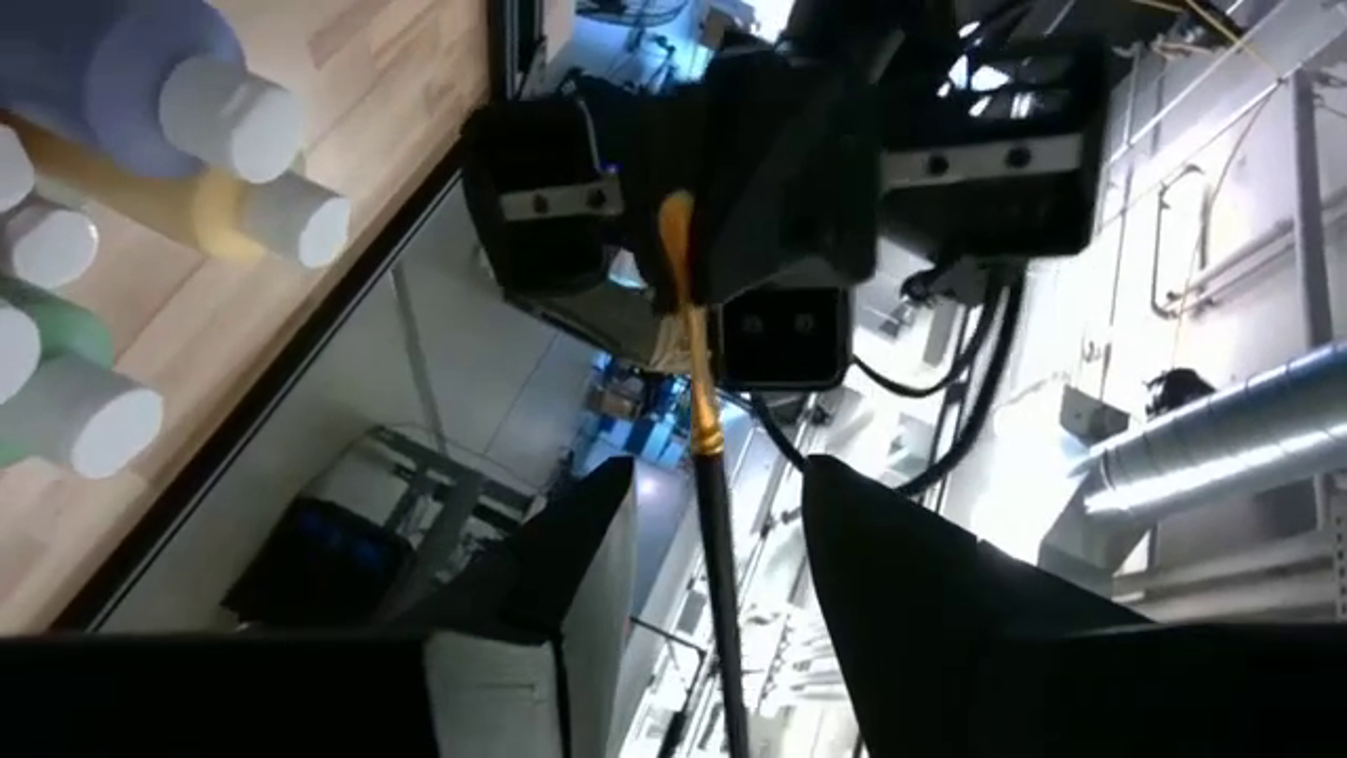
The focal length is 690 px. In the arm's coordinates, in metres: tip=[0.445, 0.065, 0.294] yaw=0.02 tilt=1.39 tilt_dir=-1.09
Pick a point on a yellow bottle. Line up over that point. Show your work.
Yellow bottle: pixel (236, 220)
Spot straight below the gripper: left of the image
Offset right in the image ≈ 0.015 m
Offset up in the image ≈ -0.096 m
Image right, in the arm's axes = (cos(yaw), sin(yaw)) = (cos(0.02), sin(0.02)) = (1.000, 0.020)
Image up, in the arm's axes = (-sin(yaw), cos(yaw)) = (-0.020, 1.000)
Move = offset right · image right + offset up · image up = 0.015 · (1.000, 0.020) + (-0.096) · (-0.020, 1.000) = (0.017, -0.096) m
New position = tip + move = (0.445, 0.065) + (0.017, -0.096) = (0.462, -0.031) m
Length of the move = √(0.017² + (-0.096)²) = 0.097 m
Lined up to begin with (within 0.02 m)? 0.097 ≥ 0.02, so no
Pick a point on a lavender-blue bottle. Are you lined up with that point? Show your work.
Lavender-blue bottle: pixel (123, 70)
Spot straight below the gripper: left of the image
Offset right in the image ≈ 0.033 m
Offset up in the image ≈ -0.041 m
Image right, in the arm's axes = (cos(yaw), sin(yaw)) = (cos(0.02), sin(0.02)) = (1.000, 0.020)
Image up, in the arm's axes = (-sin(yaw), cos(yaw)) = (-0.020, 1.000)
Move = offset right · image right + offset up · image up = 0.033 · (1.000, 0.020) + (-0.041) · (-0.020, 1.000) = (0.034, -0.040) m
New position = tip + move = (0.445, 0.065) + (0.034, -0.040) = (0.479, 0.025) m
Length of the move = √(0.034² + (-0.040)²) = 0.052 m
Lined up (within 0.02 m)? 0.052 ≥ 0.02, so no
